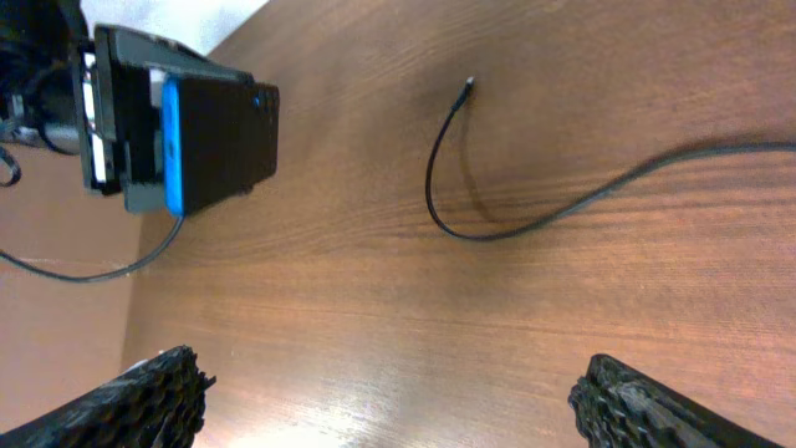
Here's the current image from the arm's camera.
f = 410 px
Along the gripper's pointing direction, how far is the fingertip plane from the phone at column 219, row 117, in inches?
6.7in
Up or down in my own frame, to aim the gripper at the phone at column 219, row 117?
up
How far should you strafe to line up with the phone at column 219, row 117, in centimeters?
10.5cm to the left
